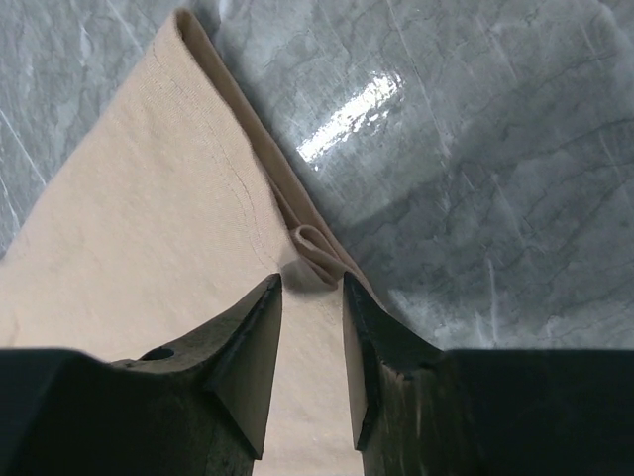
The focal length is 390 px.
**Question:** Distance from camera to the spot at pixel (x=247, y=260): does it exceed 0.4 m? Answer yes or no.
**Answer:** no

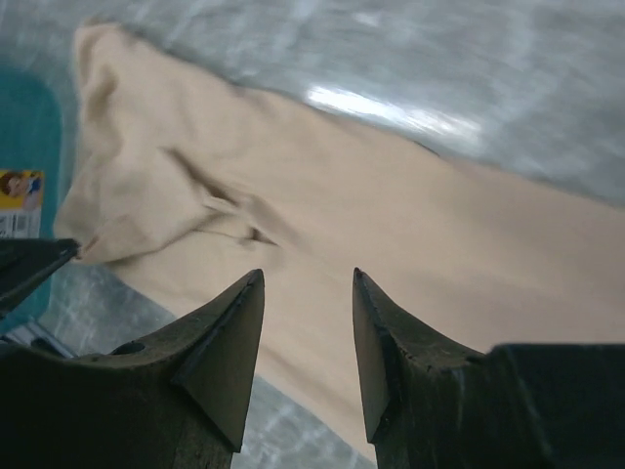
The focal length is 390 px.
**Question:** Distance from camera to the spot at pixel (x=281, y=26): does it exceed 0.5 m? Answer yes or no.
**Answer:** no

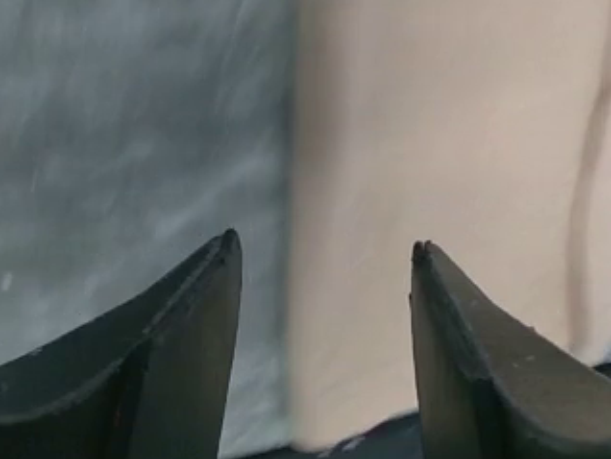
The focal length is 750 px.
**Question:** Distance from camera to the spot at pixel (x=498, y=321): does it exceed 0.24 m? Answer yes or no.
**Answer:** no

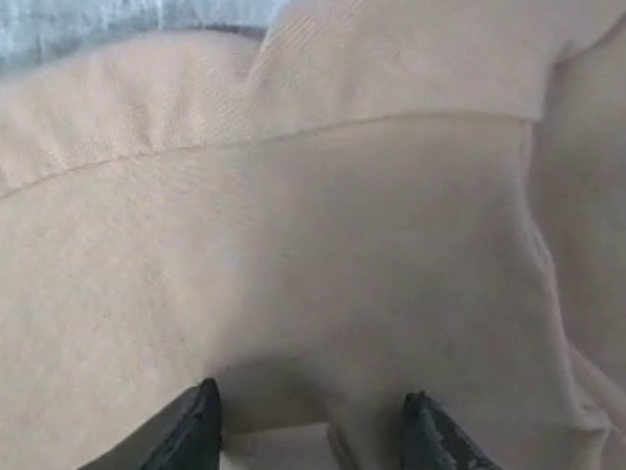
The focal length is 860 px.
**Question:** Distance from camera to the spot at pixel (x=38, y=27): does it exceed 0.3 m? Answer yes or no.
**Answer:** no

